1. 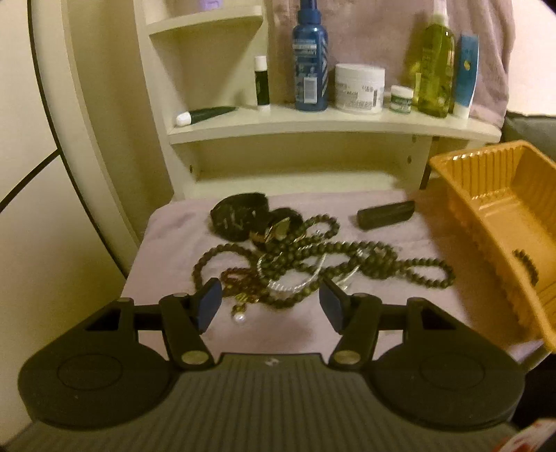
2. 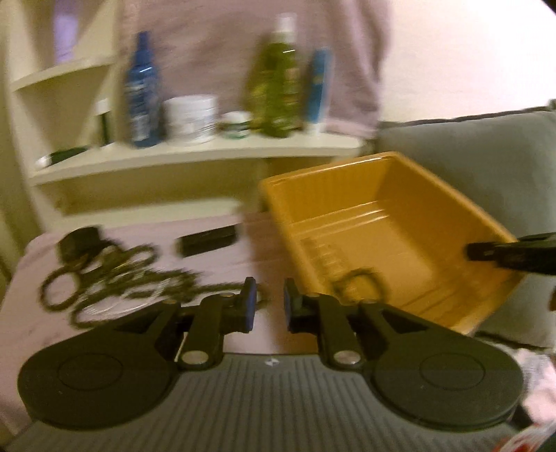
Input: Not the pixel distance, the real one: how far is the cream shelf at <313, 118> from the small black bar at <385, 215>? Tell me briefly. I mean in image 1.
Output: Around 0.132 m.
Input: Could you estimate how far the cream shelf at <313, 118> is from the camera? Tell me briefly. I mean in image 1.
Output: Somewhere near 0.268 m.
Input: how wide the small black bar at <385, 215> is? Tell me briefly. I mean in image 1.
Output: 0.023 m, roughly.
